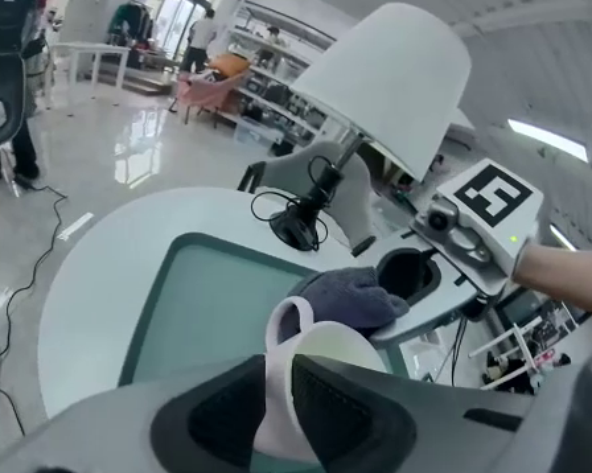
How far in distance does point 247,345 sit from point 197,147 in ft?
7.546

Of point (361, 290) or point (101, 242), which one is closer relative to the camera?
point (361, 290)

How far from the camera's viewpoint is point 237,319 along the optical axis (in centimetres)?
19.0

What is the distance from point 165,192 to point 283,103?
3.205 metres

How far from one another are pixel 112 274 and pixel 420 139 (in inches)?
13.34

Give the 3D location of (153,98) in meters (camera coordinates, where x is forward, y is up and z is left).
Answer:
(2.399, 2.251, 2.137)

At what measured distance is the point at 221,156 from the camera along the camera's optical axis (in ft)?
6.749

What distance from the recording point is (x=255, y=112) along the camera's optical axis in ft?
9.354

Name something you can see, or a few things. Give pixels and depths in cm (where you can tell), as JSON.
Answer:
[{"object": "green mat", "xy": [204, 307], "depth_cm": 17.9}, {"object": "white mug", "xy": [316, 352]}]

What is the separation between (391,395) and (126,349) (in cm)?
17.4

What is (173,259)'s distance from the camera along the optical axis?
0.644 feet

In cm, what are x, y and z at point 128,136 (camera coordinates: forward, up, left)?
(146.0, 101.3, 155.6)

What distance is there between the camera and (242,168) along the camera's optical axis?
2101 millimetres

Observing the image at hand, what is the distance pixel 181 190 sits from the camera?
283 millimetres

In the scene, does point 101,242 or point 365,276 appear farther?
point 101,242

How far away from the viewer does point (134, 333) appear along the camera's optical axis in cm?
11.8

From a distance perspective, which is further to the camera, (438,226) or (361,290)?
(438,226)

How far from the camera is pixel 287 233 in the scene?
323mm
